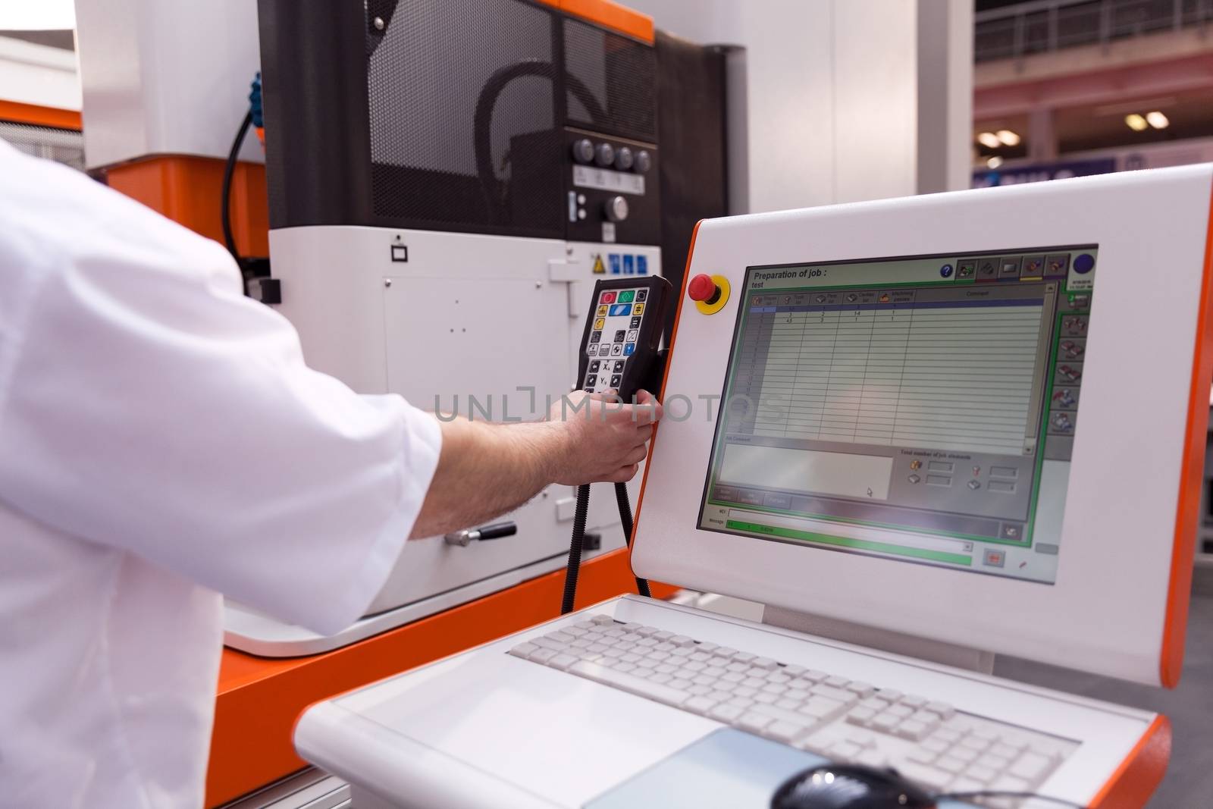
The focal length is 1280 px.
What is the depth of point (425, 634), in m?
1.45
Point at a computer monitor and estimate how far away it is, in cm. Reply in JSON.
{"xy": [907, 406], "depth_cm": 98.4}
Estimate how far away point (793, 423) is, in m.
1.04
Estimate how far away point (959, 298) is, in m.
0.98
